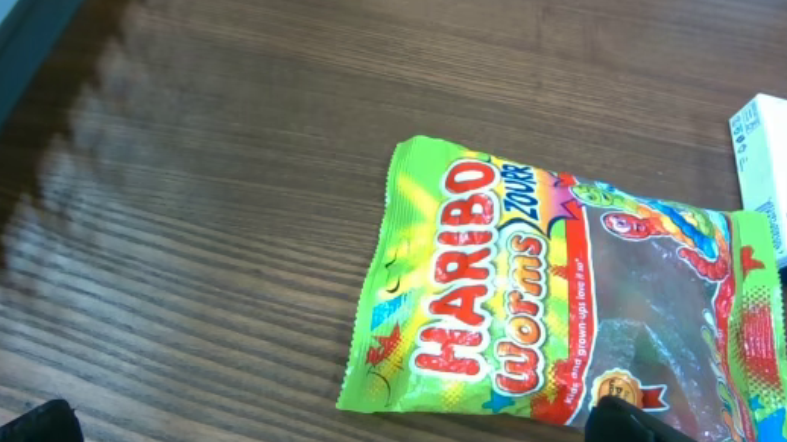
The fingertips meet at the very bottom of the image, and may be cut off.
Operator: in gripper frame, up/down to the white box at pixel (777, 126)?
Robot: 0.018 m up.
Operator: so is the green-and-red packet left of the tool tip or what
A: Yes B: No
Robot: B
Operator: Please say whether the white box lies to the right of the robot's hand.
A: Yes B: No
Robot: A
